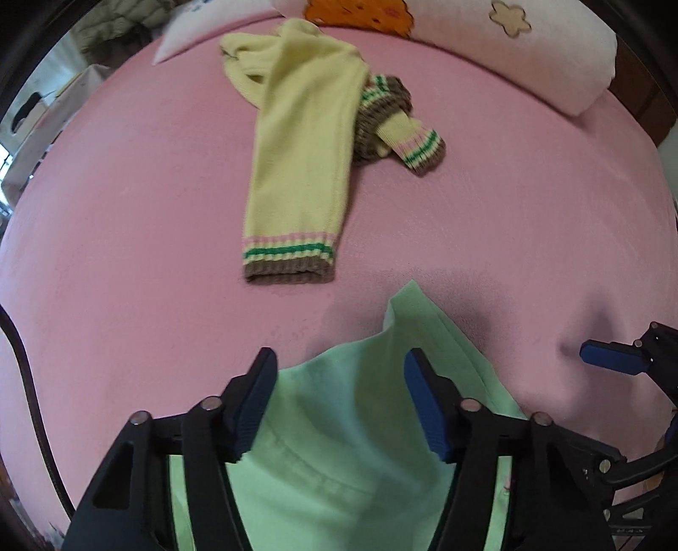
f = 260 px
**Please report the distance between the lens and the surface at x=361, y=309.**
roughly 18.0 centimetres

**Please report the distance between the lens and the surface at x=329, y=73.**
roughly 17.7 centimetres

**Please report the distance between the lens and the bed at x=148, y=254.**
roughly 19.8 centimetres

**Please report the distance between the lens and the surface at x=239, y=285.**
roughly 18.7 centimetres

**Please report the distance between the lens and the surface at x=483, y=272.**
roughly 18.4 centimetres

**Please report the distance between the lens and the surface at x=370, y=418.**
roughly 15.5 centimetres

